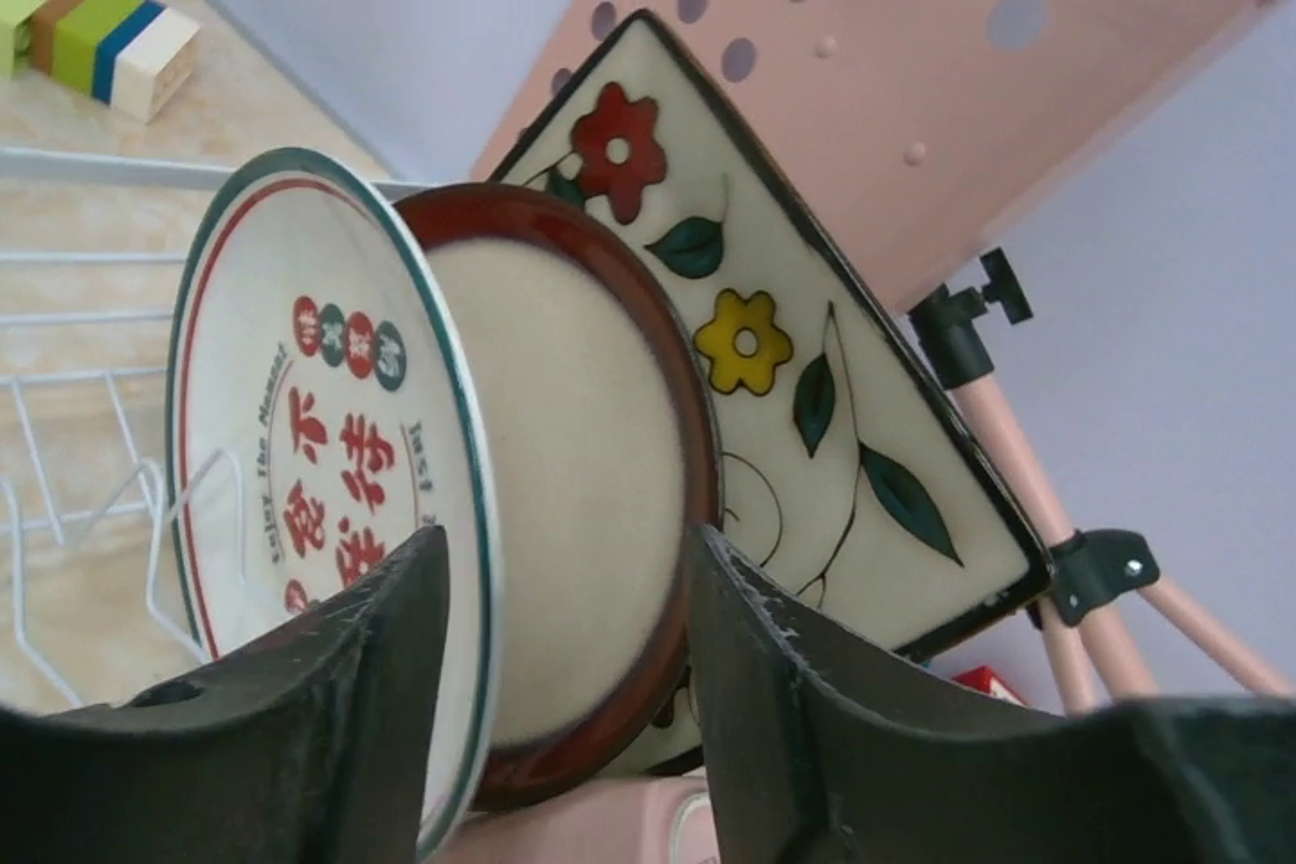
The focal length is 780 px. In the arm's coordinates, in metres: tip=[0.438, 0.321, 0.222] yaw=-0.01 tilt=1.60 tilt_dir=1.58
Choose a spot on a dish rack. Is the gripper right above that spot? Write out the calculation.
Dish rack: pixel (2, 584)
Going straight down, the gripper lands at: (282, 819)
Offset right in the image ~ -0.114 m
Offset up in the image ~ 0.059 m
Image right, in the arm's axes = (cos(yaw), sin(yaw)) = (cos(-0.01), sin(-0.01)) = (1.000, -0.010)
Image up, in the arm's axes = (-sin(yaw), cos(yaw)) = (0.010, 1.000)
Move = offset right * image right + offset up * image up = -0.114 * (1.000, -0.010) + 0.059 * (0.010, 1.000) = (-0.113, 0.060) m
New position = tip + move = (0.438, 0.321) + (-0.113, 0.060) = (0.325, 0.381) m
Distance to move = sqrt((-0.113)**2 + 0.060**2) = 0.128 m
Lined up (within 0.02 m)? 0.128 >= 0.02, so no
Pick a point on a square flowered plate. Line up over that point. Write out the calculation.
Square flowered plate: pixel (877, 521)
Going straight down, the gripper lands at: (282, 819)
Offset right in the image ~ 0.097 m
Offset up in the image ~ 0.041 m
Image right, in the arm's axes = (cos(yaw), sin(yaw)) = (cos(-0.01), sin(-0.01)) = (1.000, -0.010)
Image up, in the arm's axes = (-sin(yaw), cos(yaw)) = (0.010, 1.000)
Move = offset right * image right + offset up * image up = 0.097 * (1.000, -0.010) + 0.041 * (0.010, 1.000) = (0.097, 0.040) m
New position = tip + move = (0.438, 0.321) + (0.097, 0.040) = (0.535, 0.361) m
Distance to move = sqrt(0.097**2 + 0.040**2) = 0.105 m
Lined up already (within 0.02 m)? 0.105 >= 0.02, so no
